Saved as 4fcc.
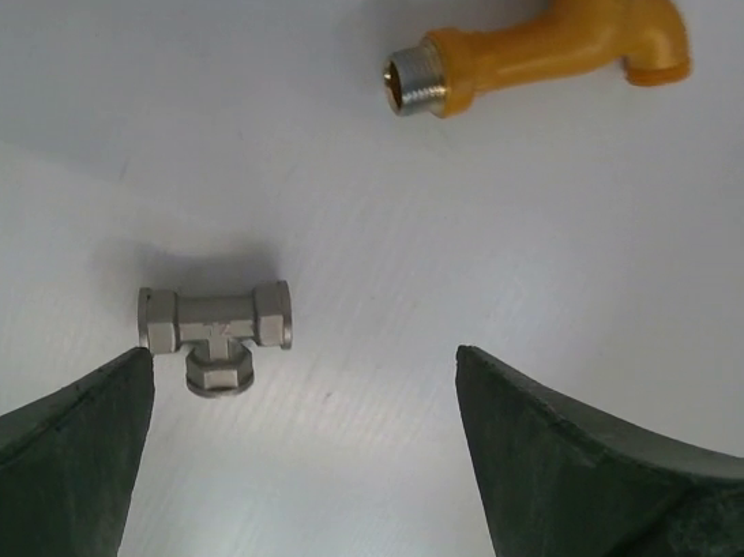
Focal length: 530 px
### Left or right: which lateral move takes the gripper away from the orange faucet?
Left.

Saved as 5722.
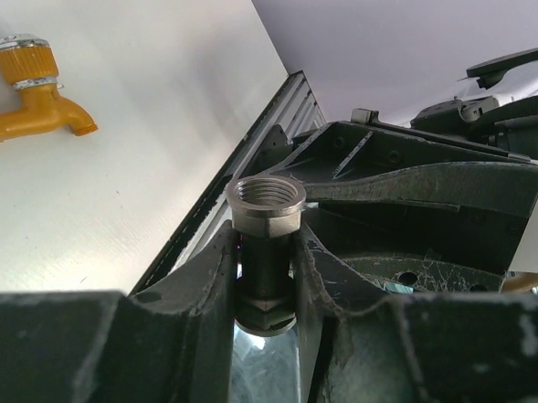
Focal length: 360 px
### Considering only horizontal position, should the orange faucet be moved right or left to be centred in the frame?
Right.

